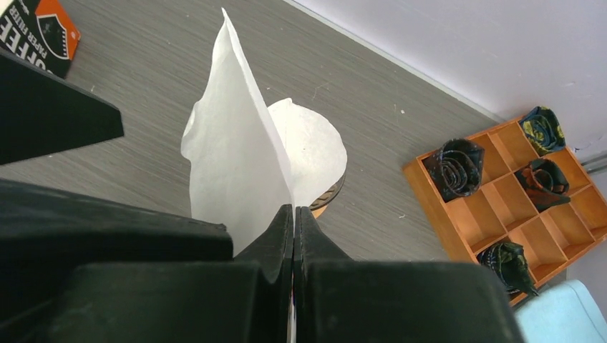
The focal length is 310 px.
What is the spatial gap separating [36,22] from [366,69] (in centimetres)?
51.8

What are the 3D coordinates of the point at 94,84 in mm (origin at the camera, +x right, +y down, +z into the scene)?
(-312, -139, 468)

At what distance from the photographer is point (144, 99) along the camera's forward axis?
0.479m

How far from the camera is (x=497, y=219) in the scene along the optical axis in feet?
1.655

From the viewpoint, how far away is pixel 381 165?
0.542 meters

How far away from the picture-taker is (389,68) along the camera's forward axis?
24.86 inches

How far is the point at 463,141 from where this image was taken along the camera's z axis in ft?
1.661

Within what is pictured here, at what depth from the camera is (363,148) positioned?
545 millimetres

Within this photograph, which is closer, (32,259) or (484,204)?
(32,259)

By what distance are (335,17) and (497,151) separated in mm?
412

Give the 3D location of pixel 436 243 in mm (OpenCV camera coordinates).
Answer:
(227, 113, 513)

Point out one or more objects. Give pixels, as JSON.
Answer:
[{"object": "white paper coffee filter", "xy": [236, 157]}]

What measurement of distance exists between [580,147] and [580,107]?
4.77 inches

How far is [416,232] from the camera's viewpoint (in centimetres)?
51.2

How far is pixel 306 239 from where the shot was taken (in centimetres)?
9.7

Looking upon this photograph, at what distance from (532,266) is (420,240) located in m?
0.217

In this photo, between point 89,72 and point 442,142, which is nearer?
point 89,72

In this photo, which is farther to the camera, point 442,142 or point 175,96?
point 442,142
